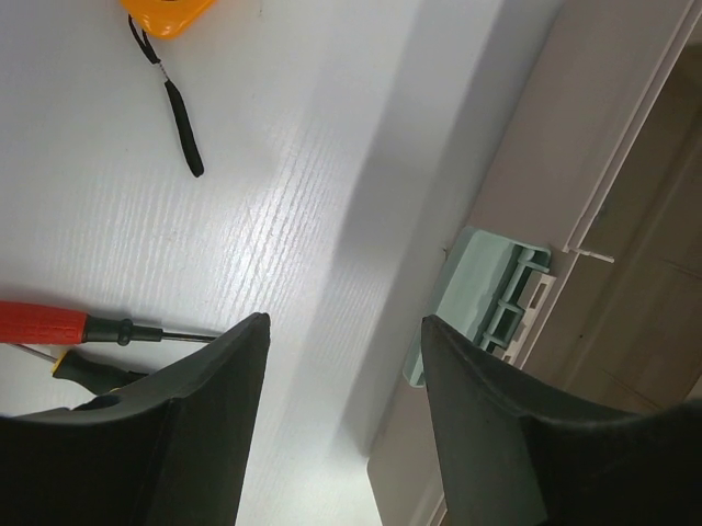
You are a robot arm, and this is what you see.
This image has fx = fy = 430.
The answer for where the orange tape measure at x=165, y=19 is vertically in the image relative to the red-handled screwdriver at x=25, y=322 is up.
In the image, the orange tape measure at x=165, y=19 is, relative to the red-handled screwdriver at x=25, y=322, on the right.
